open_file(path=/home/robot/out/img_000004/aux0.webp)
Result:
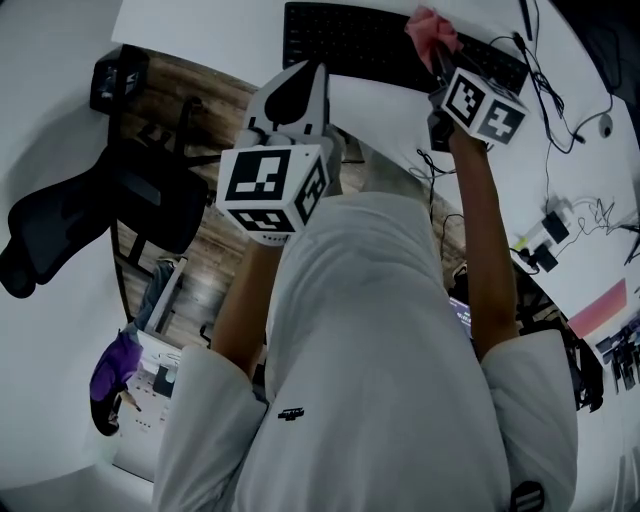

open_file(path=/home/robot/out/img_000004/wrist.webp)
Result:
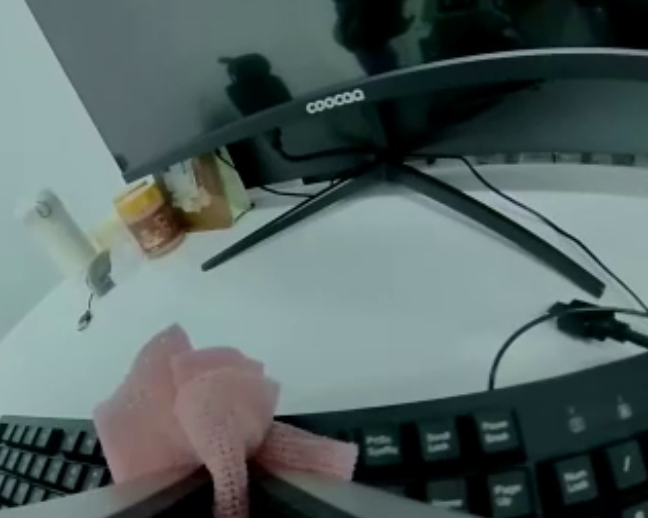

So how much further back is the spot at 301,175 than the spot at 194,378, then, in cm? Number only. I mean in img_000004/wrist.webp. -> 29.1
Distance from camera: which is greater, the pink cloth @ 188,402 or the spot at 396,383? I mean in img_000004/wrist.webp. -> spot at 396,383
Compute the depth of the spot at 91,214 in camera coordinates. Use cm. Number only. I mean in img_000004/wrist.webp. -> 76.7
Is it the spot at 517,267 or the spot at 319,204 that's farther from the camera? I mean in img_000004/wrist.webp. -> spot at 319,204
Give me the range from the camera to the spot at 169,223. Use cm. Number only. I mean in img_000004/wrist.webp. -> 38.6
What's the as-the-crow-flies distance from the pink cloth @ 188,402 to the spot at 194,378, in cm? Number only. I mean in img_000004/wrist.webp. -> 1.0
